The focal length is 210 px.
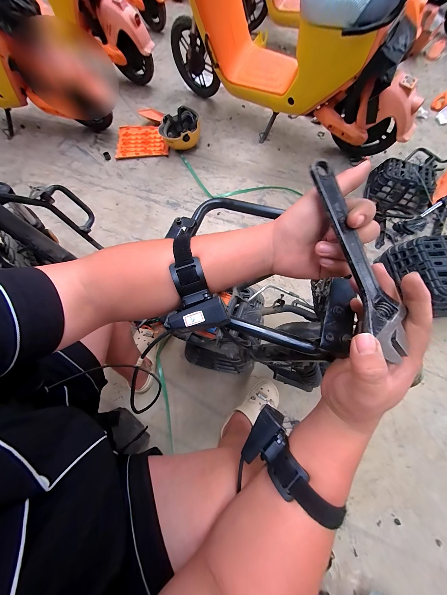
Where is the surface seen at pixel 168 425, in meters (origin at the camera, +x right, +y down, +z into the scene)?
(-0.206, 0.477, 0.781)

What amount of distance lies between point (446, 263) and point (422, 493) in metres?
0.801

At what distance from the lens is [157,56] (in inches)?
67.80

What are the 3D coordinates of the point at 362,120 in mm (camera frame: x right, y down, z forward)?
(698, -890, 1050)

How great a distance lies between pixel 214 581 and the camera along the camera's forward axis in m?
0.209

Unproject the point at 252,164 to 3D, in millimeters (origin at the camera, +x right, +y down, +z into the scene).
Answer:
(178, -825, 1296)

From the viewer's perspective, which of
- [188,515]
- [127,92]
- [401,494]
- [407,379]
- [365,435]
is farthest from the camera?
[127,92]

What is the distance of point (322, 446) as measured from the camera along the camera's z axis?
220 mm

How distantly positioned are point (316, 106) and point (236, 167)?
514 millimetres

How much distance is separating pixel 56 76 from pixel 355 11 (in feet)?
4.330

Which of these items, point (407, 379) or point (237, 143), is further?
point (237, 143)

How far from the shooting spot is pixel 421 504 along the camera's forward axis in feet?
2.224

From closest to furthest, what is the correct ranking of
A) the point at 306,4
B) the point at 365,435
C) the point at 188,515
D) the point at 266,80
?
the point at 365,435, the point at 188,515, the point at 306,4, the point at 266,80

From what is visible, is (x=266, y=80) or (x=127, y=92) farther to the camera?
(x=127, y=92)

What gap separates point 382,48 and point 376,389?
135.0 centimetres

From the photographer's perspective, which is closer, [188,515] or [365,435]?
[365,435]

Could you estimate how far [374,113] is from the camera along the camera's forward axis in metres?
1.005

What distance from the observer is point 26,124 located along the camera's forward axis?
130.2 cm

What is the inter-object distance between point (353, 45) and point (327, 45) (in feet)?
0.339

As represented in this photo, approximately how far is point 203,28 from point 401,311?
5.851 ft

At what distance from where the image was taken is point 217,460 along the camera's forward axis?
346 millimetres

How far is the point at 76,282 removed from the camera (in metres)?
0.238

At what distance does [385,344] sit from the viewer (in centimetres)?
17.8
